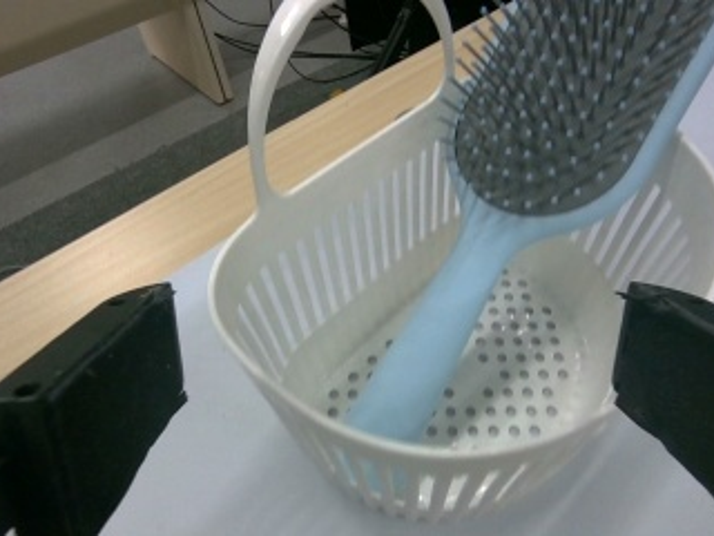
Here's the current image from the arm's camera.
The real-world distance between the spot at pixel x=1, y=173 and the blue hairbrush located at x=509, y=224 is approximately 1832 millimeters.
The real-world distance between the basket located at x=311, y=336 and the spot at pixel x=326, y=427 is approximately 102 millimeters.
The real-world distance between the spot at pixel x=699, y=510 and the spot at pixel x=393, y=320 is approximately 144 millimeters.
